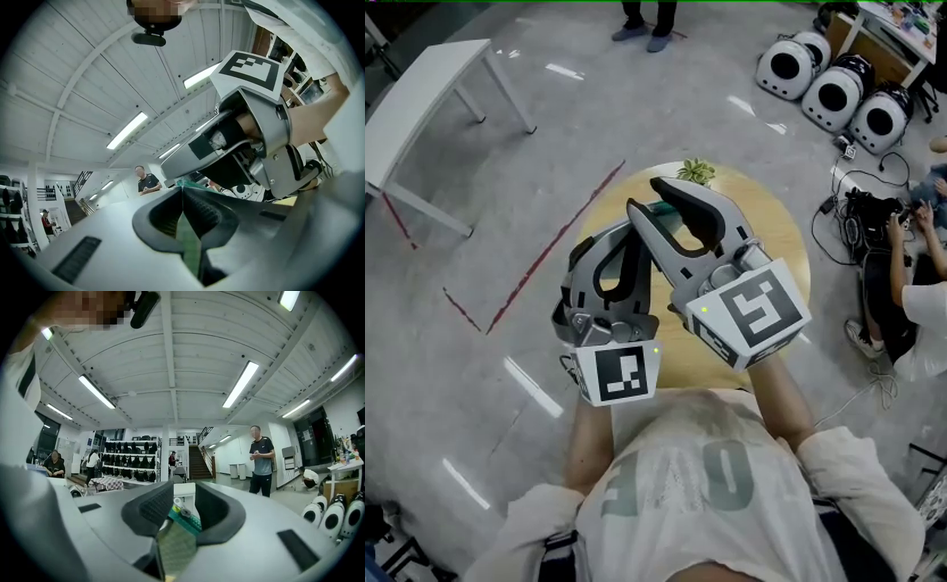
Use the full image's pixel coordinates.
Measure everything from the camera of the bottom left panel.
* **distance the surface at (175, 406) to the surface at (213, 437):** 358 centimeters.
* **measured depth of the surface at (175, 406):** 241 centimeters.
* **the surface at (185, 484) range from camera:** 163 centimeters.
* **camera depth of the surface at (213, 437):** 519 centimeters.
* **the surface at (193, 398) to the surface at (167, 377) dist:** 94 centimeters.
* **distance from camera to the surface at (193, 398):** 231 centimeters.
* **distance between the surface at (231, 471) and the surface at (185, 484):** 376 centimeters.
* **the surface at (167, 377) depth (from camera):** 163 centimeters.
